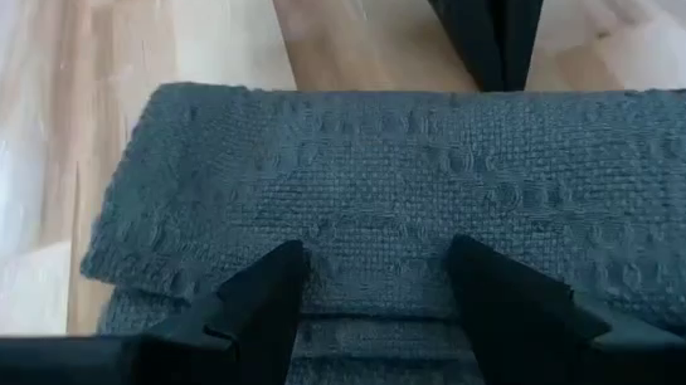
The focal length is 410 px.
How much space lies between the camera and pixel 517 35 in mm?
120

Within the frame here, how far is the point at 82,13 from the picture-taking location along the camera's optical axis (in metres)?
0.201

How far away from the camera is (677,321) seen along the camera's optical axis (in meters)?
0.089

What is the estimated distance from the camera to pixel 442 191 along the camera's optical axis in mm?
109

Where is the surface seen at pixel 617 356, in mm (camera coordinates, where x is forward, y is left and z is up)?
(52, -36, -21)

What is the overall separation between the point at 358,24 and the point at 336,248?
0.098 meters

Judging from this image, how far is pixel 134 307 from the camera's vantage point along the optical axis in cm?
10.9

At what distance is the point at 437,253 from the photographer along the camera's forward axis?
4.07 inches

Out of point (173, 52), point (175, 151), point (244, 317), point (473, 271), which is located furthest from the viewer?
point (173, 52)

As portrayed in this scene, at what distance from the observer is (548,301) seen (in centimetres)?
7.0

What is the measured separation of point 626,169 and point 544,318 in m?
0.061

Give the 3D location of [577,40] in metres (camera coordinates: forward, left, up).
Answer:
(0.138, -0.080, 0.052)

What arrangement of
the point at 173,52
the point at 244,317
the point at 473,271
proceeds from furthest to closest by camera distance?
1. the point at 173,52
2. the point at 473,271
3. the point at 244,317

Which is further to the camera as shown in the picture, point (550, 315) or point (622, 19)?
point (622, 19)

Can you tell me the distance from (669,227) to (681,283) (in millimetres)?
14

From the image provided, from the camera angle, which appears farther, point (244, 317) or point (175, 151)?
point (175, 151)

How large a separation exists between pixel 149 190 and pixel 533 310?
104 millimetres

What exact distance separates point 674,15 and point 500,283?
0.123m

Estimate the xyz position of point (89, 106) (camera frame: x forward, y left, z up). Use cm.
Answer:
(17.2, 10.8, 3.7)

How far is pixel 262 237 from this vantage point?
11.1 centimetres

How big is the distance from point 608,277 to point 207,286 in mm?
99

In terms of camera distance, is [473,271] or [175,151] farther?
[175,151]

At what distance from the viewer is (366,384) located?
0.099 m
